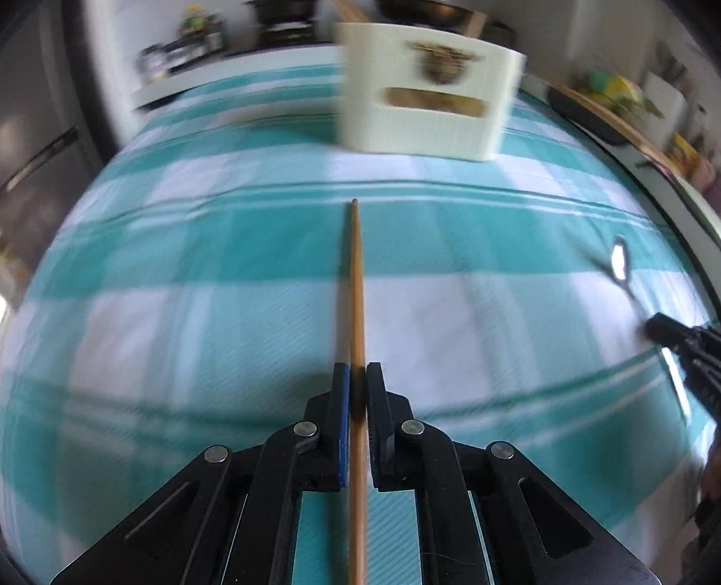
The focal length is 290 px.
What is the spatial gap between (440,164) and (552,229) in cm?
11.6

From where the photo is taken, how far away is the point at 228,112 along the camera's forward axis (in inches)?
13.34

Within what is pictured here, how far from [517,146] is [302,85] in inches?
14.57

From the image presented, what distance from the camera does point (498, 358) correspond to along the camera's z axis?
0.132 m

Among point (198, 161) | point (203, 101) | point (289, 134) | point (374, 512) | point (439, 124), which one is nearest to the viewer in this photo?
point (374, 512)

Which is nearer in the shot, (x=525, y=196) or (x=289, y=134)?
(x=525, y=196)

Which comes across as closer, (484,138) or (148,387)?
(148,387)

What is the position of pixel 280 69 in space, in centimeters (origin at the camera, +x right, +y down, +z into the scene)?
(-17.8, -51.0, 49.6)

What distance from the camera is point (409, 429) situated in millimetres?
74

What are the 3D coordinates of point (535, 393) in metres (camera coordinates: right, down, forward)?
(0.089, 0.050, 0.120)

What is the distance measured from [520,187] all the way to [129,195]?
39.2 centimetres

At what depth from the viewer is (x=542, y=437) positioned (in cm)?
10.6

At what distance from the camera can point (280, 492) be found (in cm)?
5.0

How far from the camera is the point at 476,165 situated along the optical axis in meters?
0.247

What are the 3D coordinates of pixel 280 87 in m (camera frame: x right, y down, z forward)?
(-0.141, -0.371, 0.409)

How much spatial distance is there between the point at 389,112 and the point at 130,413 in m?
0.282

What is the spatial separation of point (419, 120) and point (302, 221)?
0.141 meters

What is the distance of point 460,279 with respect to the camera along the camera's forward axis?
0.162 metres

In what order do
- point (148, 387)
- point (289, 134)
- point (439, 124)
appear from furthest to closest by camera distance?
point (289, 134), point (439, 124), point (148, 387)

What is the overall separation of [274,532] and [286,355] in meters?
0.096

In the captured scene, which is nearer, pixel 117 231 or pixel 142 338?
pixel 142 338

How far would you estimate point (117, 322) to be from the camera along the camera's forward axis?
13.4 centimetres

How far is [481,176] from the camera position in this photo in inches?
9.22
